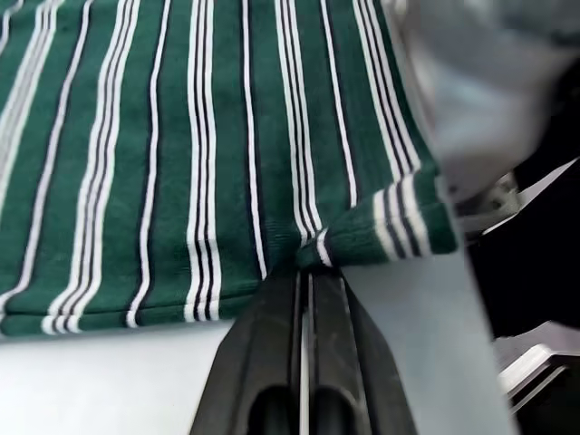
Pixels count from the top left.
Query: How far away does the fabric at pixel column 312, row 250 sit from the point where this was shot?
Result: Estimated at 7.7cm.
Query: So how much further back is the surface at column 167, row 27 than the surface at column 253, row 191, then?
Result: The gap is 2.5cm.
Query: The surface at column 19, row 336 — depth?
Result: Approximately 10.3cm.
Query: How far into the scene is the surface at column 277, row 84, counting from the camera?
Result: The surface at column 277, row 84 sits about 13.0cm away.
